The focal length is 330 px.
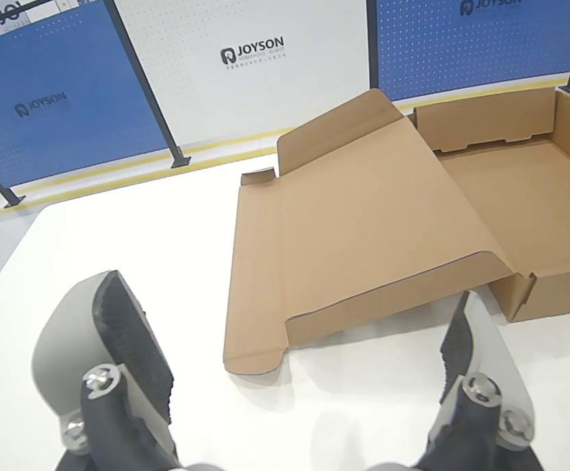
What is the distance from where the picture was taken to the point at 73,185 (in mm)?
2607

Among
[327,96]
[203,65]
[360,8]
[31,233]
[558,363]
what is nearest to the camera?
[558,363]

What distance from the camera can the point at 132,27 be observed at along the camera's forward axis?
206.6 centimetres

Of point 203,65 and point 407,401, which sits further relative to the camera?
point 203,65

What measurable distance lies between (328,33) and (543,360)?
7.558ft

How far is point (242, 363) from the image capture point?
0.29 metres

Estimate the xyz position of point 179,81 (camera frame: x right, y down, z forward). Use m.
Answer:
(-0.687, -1.005, 2.258)

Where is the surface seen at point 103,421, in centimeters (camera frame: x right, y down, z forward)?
(-4.3, 4.4, 7.3)

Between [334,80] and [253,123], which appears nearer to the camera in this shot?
[334,80]

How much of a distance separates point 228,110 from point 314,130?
207.0 centimetres

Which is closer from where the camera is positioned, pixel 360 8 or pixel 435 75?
pixel 360 8

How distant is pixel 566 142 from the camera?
44.1 cm

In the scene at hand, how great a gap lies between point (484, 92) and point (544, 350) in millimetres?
2658

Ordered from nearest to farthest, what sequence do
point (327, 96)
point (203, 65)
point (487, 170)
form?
point (487, 170), point (203, 65), point (327, 96)

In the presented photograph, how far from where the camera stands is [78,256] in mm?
494

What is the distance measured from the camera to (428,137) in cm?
48.2

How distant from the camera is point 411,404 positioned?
24.8 cm

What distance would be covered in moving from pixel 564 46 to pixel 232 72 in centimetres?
221.6

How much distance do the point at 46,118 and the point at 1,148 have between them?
0.50m

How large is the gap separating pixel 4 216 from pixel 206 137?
1.69 meters

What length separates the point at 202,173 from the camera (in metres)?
0.60

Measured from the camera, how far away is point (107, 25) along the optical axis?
6.705 ft

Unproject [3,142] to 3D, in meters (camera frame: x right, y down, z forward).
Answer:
(-2.064, -0.688, 2.434)
